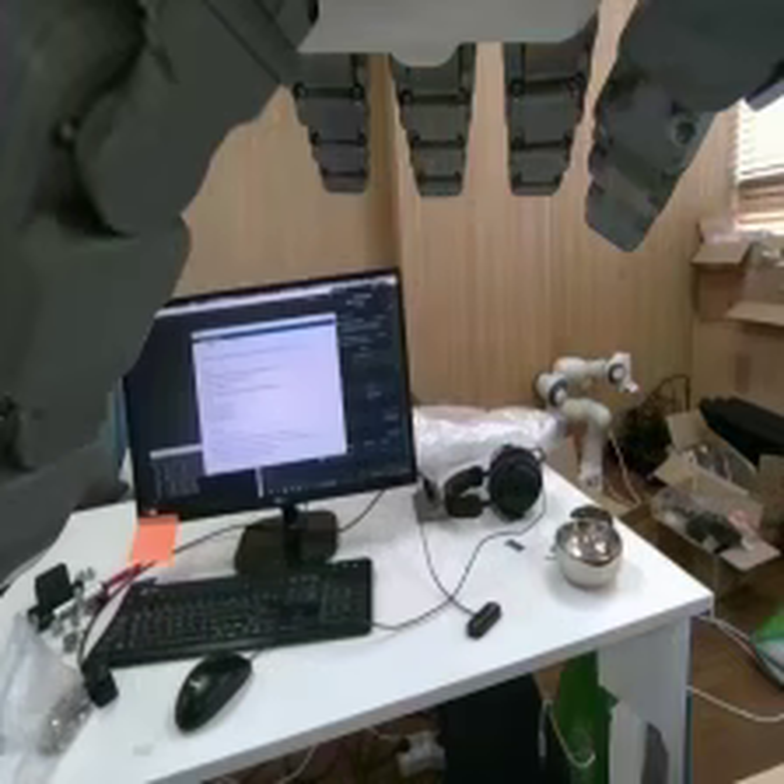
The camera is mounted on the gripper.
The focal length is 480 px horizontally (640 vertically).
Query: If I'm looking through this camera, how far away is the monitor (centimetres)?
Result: 92.8
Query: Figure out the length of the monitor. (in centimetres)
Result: 52.5
